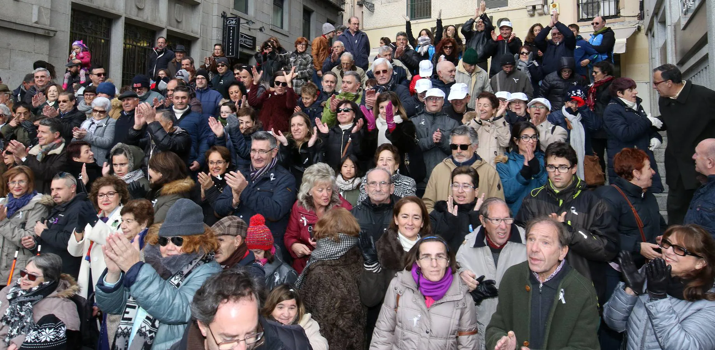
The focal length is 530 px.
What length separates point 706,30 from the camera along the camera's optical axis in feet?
25.0

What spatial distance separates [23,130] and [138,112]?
10.8 feet

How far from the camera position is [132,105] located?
8195 millimetres

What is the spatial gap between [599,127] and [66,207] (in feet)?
23.5

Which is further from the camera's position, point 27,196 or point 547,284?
point 27,196

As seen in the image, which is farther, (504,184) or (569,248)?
(504,184)

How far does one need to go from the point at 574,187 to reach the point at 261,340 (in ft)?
11.2

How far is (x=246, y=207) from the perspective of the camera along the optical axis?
5.65 metres

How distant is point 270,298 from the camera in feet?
12.2

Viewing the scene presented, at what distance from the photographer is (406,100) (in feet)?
27.1

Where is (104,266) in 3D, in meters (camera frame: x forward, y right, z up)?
(4.95, -2.38, -0.86)

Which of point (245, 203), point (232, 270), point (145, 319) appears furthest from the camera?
point (245, 203)

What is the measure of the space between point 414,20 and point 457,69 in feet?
48.5

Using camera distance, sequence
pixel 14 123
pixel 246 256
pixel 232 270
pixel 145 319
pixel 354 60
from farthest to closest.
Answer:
pixel 354 60 → pixel 14 123 → pixel 246 256 → pixel 145 319 → pixel 232 270

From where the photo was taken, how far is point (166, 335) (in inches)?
124

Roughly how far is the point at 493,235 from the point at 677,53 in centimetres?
858

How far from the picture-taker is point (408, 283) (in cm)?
384

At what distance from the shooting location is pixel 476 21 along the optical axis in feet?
37.2

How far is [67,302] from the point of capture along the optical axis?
4.11 m

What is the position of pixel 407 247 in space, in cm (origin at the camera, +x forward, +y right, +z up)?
(443, 42, -61)

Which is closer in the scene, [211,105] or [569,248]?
[569,248]

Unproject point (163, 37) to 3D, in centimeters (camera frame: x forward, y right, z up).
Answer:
(1536, -565, 401)

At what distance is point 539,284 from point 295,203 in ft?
9.22
